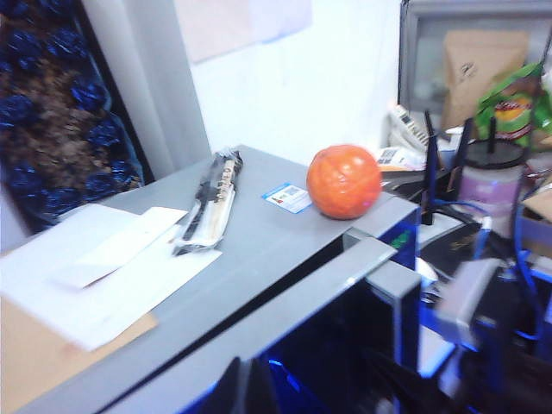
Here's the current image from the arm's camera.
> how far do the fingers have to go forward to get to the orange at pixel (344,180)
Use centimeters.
27 centimeters
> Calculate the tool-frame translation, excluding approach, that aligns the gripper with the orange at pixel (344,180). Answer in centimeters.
right: 6 centimeters / down: 8 centimeters
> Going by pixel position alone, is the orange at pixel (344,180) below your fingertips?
no
